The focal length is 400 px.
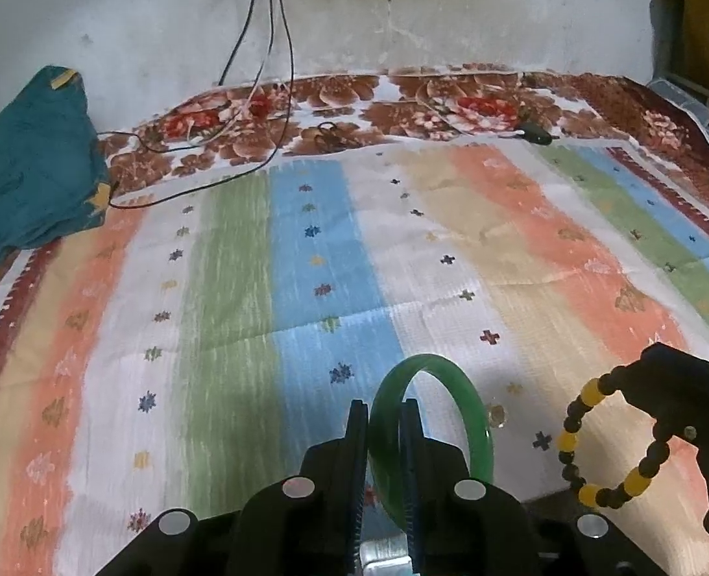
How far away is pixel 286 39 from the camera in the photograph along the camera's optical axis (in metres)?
0.811

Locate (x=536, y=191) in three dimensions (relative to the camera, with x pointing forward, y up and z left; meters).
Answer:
(0.568, 0.156, -0.281)

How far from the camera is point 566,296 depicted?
1.280 feet

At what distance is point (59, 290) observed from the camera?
46.9 cm

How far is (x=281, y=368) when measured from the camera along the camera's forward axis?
1.157 ft

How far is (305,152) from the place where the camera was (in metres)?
0.719

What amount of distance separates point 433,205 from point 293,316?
266mm

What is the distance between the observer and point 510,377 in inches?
12.67

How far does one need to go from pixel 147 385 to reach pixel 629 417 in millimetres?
446

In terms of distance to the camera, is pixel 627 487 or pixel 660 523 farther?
pixel 660 523

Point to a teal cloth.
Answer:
[26, 181]

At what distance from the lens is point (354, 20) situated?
803 mm

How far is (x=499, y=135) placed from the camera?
746 mm

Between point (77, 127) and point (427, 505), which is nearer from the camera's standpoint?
point (427, 505)

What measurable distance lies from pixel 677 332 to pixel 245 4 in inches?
40.27

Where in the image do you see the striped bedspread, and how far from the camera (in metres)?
[311,278], 0.443 metres

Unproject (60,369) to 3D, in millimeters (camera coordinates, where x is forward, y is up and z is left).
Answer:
(358, -84, 339)

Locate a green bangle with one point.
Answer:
(477, 418)

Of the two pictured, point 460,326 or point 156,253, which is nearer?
point 460,326

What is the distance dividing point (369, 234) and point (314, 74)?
1.977ft
